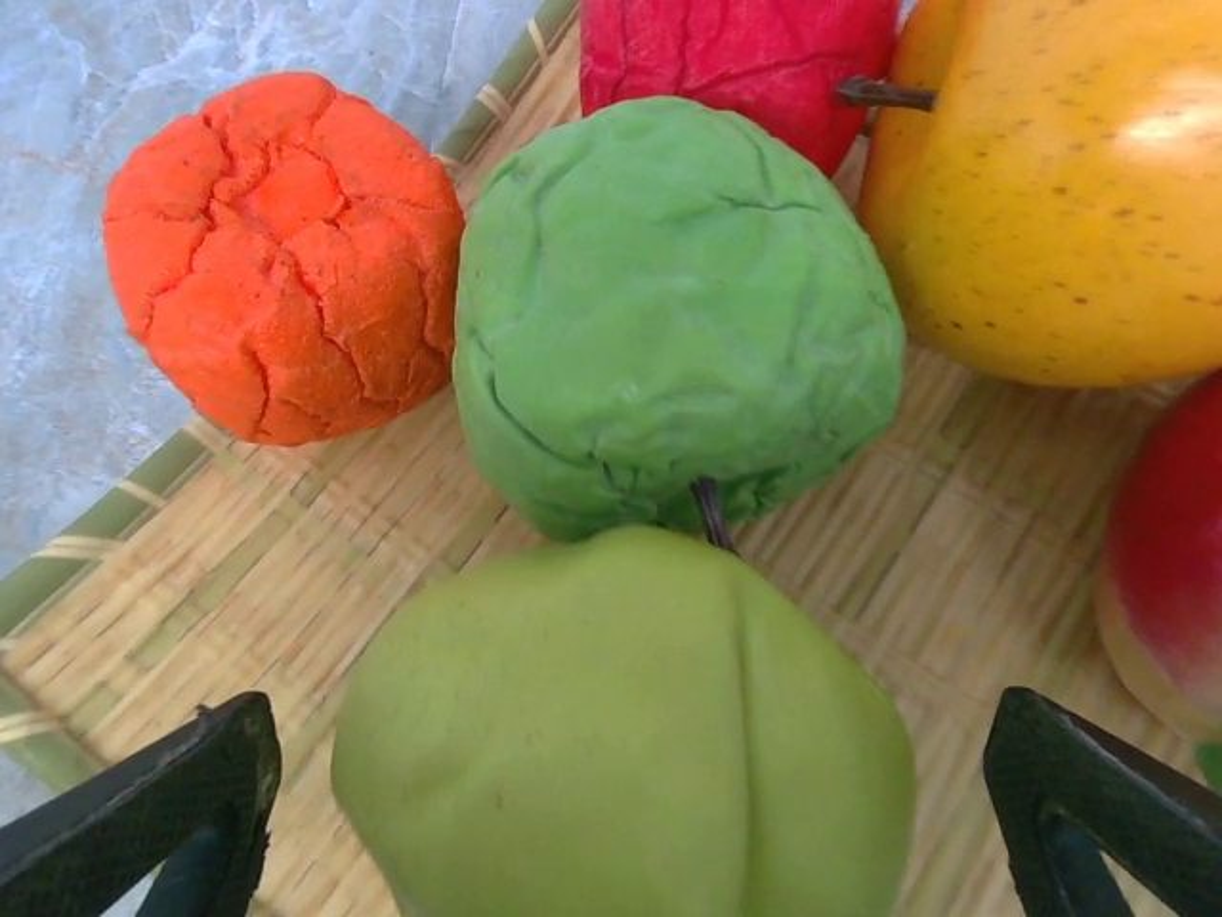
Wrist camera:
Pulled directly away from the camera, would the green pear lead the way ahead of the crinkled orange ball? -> No.
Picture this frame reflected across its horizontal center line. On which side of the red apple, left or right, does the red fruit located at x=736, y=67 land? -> Left.
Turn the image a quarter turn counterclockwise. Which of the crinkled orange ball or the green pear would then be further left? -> The crinkled orange ball.
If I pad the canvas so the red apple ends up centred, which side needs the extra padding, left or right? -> Right.
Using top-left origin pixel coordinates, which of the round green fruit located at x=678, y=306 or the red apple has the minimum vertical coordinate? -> The round green fruit.
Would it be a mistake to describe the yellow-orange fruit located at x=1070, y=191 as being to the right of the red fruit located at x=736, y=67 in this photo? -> No.
